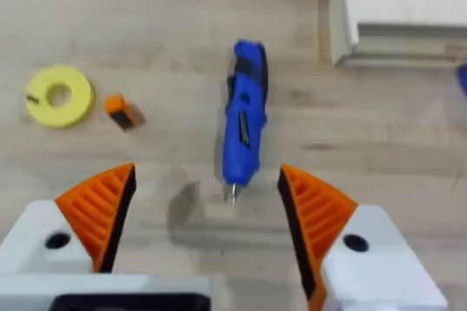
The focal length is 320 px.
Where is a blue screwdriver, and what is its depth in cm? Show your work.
Pixel: (247, 81)
Edge pixels: (241, 187), (249, 41)
Span in pixels = sqrt((249 - 241)**2 + (187 - 41)**2) = 146 px
Physical span ~ 19.7 cm
Depth = focal length * physical span / span in pixels = 320 * 19.7 / 146 = 43.2 cm
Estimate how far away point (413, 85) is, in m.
0.45
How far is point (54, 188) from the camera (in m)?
0.43
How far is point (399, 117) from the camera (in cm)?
44.3
